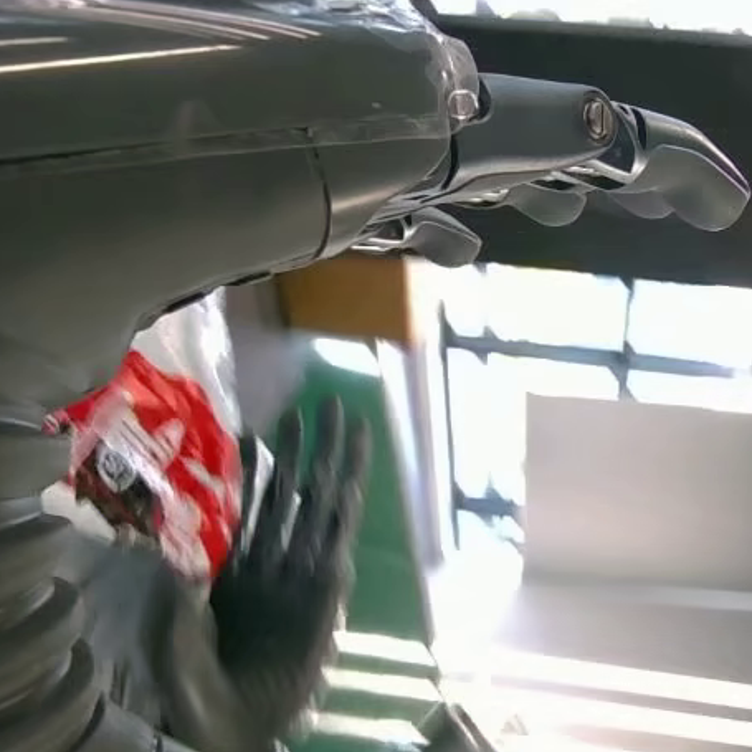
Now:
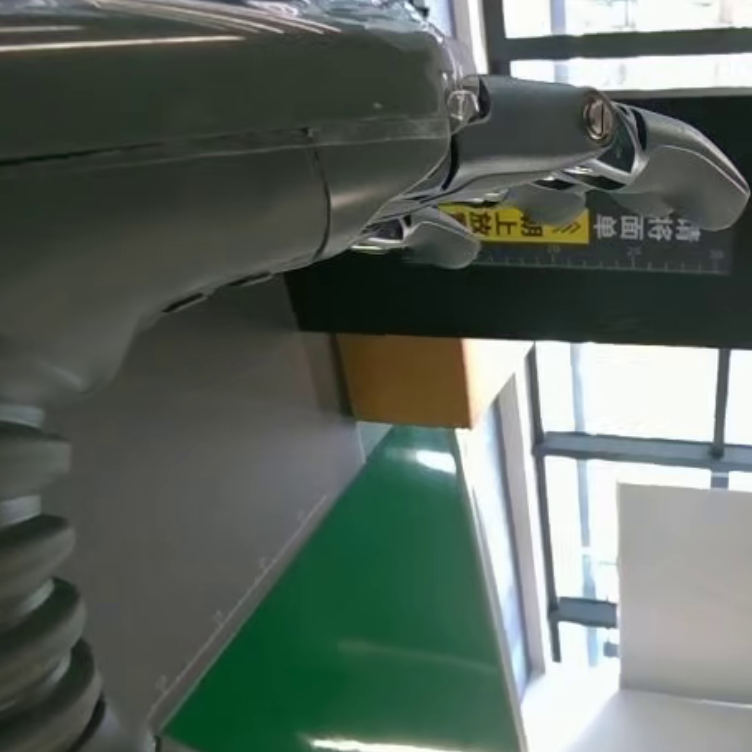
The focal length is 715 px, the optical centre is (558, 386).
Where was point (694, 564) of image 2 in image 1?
[595, 463]
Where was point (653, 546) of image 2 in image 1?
[556, 445]
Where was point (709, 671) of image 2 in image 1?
[602, 561]
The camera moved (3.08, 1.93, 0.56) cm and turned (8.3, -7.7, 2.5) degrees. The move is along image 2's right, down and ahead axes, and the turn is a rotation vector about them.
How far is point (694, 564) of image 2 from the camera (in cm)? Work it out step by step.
Same point in image 1: (595, 463)
Lens distortion: small
With the camera's turn undone = (595, 463) rotated by (-8.3, 7.7, -2.5) degrees = (701, 569)
Disparity in x = 701 − 694 = 7 px, too small to triangulate
Estimated depth ≈ 328.9 cm
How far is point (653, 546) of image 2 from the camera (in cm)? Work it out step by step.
Same point in image 1: (556, 445)
Lens distortion: small
With the camera's turn undone = (556, 445) rotated by (-8.3, 7.7, -2.5) degrees = (659, 550)
Disparity in x = 659 − 653 = 6 px, too small to triangulate
Estimated depth ≈ 331.8 cm
